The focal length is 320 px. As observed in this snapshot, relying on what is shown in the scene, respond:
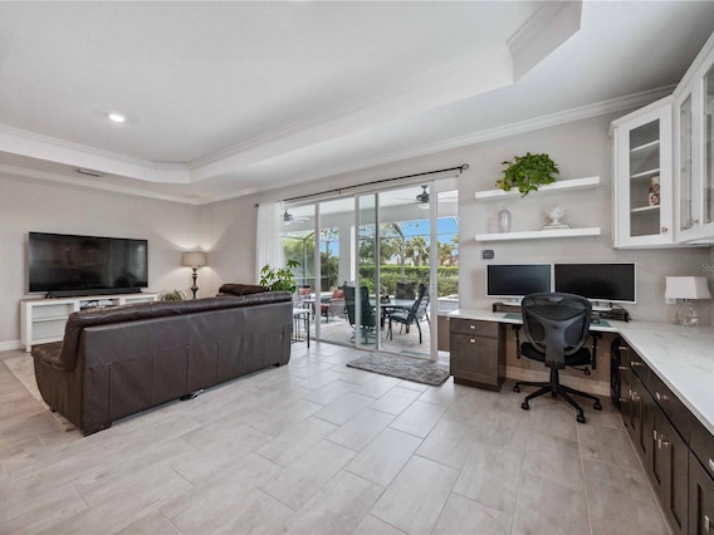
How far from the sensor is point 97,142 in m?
4.32

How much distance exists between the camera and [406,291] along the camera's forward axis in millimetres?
4560

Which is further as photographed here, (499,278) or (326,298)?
(326,298)

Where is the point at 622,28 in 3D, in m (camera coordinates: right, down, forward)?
(1.67, -1.51, 2.11)

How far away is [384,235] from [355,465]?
3.19 m

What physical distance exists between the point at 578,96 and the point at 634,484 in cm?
294

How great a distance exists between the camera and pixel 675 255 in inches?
111

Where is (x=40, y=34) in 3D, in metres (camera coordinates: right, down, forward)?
(-2.39, -1.76, 2.33)

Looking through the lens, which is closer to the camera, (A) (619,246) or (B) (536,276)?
(A) (619,246)

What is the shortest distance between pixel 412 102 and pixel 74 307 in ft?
18.8

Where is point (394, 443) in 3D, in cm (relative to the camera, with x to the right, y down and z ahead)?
(25, 123, 225)

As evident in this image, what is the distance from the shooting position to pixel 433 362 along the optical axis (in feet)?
13.4

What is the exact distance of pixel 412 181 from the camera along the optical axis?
166 inches

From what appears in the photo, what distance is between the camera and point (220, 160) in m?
4.90

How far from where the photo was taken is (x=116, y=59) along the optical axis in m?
2.63

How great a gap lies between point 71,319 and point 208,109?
2.52m

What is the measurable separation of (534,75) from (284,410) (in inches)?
133

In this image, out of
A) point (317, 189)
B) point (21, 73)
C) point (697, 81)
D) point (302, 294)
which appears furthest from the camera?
point (302, 294)

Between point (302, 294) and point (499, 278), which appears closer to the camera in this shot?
point (499, 278)

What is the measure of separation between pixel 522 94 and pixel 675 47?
932 mm

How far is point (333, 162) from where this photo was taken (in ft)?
14.9

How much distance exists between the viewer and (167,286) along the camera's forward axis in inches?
255

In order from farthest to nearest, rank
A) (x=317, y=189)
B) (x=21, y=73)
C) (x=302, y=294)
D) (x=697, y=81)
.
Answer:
(x=302, y=294), (x=317, y=189), (x=21, y=73), (x=697, y=81)
